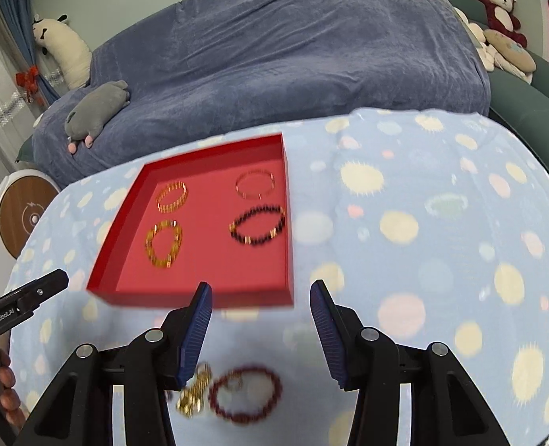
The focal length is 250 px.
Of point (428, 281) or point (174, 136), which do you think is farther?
point (174, 136)

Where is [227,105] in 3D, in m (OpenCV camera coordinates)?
(-0.162, -0.422, 0.799)

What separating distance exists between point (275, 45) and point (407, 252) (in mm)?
1100

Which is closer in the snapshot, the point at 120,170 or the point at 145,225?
the point at 145,225

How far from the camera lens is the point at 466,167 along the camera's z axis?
29.4 centimetres

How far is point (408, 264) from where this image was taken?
0.226 m

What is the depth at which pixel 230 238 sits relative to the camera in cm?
29.4

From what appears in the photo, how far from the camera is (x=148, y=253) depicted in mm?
301

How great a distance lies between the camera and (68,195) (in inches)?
19.74

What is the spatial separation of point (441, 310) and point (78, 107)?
4.777 ft

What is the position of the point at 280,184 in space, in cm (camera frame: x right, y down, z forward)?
(0.9, -5.4, 33.9)

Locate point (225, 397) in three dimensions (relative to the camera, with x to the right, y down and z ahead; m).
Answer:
(-0.041, 0.155, 0.176)

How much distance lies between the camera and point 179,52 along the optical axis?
0.998 meters

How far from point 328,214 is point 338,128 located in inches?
7.72

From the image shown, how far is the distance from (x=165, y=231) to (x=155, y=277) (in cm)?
7.5

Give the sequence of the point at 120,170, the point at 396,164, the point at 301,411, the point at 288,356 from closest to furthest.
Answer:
the point at 301,411 < the point at 288,356 < the point at 396,164 < the point at 120,170

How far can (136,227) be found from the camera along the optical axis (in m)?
0.339

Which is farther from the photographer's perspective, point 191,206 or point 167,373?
point 191,206

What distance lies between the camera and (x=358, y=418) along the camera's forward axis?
4.4 centimetres

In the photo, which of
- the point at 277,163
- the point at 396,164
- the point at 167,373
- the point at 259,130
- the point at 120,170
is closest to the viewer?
the point at 167,373

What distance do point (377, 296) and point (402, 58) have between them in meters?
1.014

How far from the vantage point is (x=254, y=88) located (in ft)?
2.579

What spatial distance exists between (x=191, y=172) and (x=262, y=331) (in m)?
0.288
